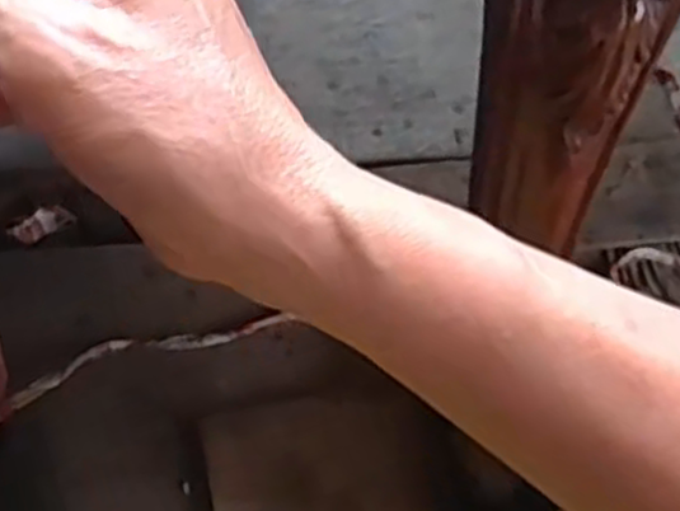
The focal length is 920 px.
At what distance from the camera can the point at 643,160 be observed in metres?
0.915

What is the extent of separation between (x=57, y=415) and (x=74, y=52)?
603 millimetres

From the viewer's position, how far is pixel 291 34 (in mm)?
926

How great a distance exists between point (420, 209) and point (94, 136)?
8.2 centimetres

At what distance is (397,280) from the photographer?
0.225 metres

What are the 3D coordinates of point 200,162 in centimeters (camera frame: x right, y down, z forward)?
(-3.2, -2.1, 20.8)

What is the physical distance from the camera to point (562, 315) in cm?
23.5

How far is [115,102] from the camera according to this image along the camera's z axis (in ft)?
0.659

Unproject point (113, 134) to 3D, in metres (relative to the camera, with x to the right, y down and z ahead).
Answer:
(-0.051, -0.027, 0.203)

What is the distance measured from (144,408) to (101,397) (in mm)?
37

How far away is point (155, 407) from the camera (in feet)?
2.539

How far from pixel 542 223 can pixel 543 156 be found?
0.033 meters

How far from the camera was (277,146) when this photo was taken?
0.217m

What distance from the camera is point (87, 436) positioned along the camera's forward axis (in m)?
0.756

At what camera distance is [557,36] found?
1.099 feet

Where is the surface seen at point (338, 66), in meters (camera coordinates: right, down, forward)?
(-0.002, -0.190, 0.925)
